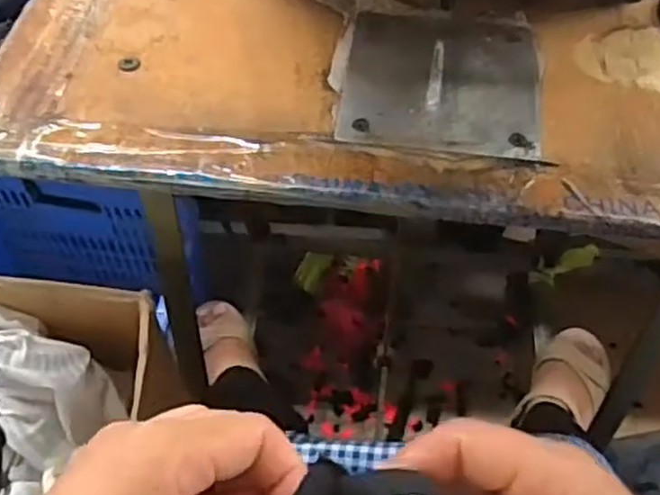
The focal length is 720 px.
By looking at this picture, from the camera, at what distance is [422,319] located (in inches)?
49.62

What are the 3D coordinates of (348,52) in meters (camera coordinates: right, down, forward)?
(0.013, -0.133, 0.484)

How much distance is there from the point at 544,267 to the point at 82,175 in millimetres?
793

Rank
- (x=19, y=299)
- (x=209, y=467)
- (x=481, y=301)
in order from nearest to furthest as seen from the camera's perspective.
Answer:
(x=209, y=467) → (x=19, y=299) → (x=481, y=301)

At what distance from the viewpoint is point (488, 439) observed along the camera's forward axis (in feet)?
0.844

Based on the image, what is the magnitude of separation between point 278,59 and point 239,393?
48.6 cm

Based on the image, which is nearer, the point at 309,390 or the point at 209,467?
the point at 209,467

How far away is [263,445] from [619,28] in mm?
411

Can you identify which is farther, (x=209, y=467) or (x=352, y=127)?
(x=352, y=127)

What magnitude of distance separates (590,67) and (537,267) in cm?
62.3

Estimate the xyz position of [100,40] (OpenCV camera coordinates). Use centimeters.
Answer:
(-15.9, -14.4, 49.6)

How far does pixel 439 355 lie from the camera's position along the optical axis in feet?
4.047

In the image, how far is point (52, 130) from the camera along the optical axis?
17.42 inches

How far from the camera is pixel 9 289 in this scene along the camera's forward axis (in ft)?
1.959

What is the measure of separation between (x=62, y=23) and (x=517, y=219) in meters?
0.341

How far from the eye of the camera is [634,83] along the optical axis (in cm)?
47.1

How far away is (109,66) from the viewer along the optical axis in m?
0.479

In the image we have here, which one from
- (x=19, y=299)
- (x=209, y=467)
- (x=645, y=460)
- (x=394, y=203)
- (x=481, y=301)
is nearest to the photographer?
(x=209, y=467)

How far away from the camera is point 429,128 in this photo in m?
0.445

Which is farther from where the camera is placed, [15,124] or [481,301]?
[481,301]

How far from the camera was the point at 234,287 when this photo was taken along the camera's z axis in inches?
42.68

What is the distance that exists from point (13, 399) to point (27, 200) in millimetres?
592

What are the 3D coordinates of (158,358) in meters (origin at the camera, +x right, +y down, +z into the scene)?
(-0.129, 0.083, 0.557)
